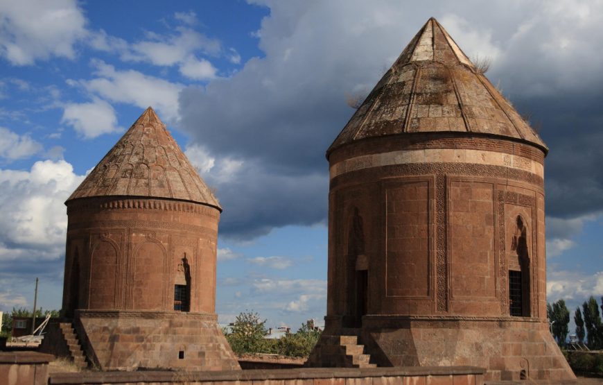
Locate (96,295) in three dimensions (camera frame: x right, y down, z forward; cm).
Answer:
(-703, 352, 2580)

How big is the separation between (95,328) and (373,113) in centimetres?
1287

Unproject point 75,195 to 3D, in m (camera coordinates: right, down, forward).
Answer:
(-8.14, 0.10, 27.03)

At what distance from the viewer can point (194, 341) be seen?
1032 inches

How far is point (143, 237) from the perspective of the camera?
26062 millimetres

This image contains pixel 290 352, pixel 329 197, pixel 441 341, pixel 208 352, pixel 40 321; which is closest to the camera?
pixel 441 341

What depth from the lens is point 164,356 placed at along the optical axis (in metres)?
25.1

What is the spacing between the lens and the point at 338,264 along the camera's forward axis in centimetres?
1864

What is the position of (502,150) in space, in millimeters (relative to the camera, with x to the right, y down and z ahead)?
(4673, -981, 17438)

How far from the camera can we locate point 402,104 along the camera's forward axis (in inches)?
716

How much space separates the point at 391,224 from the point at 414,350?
2.90 m

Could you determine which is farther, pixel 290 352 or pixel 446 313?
pixel 290 352

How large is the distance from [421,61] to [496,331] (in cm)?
718

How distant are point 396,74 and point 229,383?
10001mm

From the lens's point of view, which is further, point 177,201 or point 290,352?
point 290,352

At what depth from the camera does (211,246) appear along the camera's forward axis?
28.4m

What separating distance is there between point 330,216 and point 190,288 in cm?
939

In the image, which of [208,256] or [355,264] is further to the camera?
[208,256]

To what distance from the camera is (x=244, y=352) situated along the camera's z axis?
1410 inches

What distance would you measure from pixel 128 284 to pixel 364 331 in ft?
36.5

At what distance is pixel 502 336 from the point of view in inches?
651

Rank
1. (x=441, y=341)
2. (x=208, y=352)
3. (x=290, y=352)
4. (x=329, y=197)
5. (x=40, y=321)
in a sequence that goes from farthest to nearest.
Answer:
(x=40, y=321) → (x=290, y=352) → (x=208, y=352) → (x=329, y=197) → (x=441, y=341)

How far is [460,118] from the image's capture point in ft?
57.0
